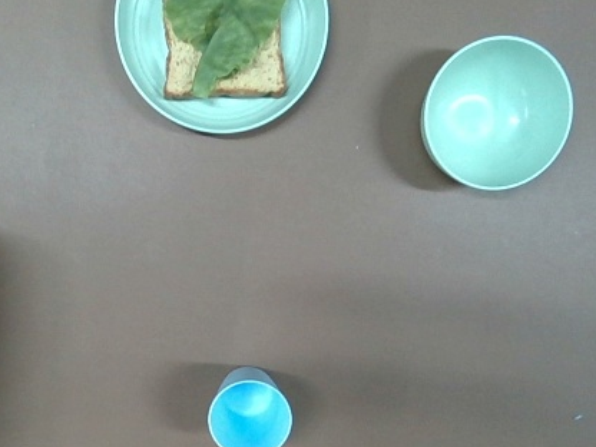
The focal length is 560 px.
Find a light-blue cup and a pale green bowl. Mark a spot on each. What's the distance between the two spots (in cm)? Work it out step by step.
Light-blue cup: at (248, 413), depth ~ 58.6 cm
Pale green bowl: at (496, 109), depth ~ 53.8 cm
Difference in the image plane ~ 38.8 cm
Depth difference = 58.6 - 53.8 = 4.8 cm
Distance = sqrt(difference in the image plane**2 + depth difference**2) = sqrt(38.8**2 + 4.8**2) = 39.1 cm
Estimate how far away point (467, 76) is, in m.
0.524
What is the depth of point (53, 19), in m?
0.534
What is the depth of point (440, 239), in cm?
57.1
